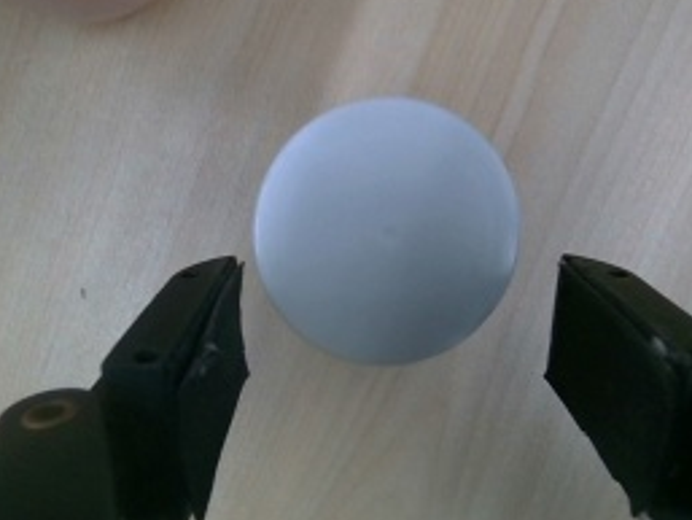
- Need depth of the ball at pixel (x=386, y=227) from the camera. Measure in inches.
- 3.6 inches
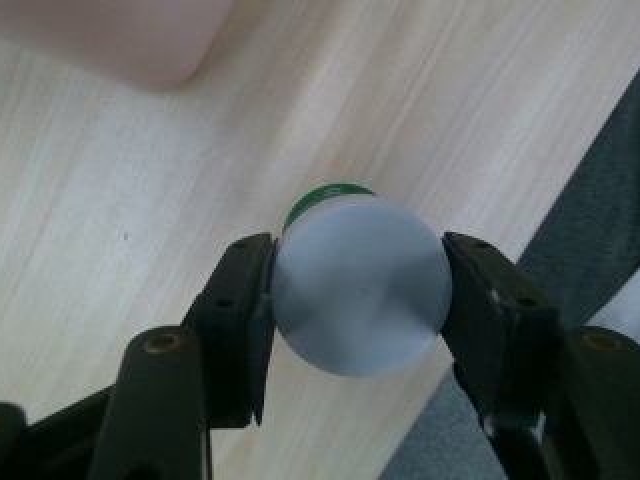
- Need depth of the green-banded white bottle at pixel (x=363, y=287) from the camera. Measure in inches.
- 3.7 inches
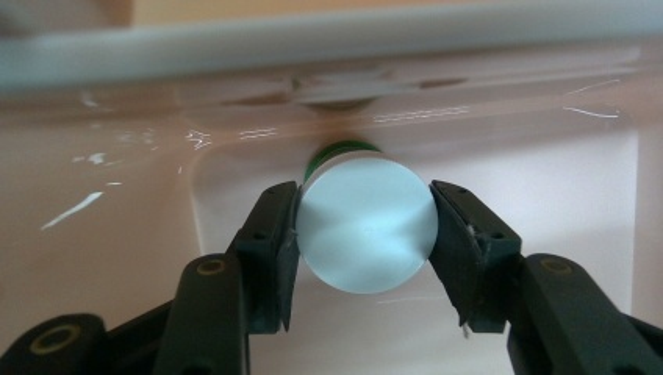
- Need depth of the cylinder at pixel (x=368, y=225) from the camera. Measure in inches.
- 3.7 inches
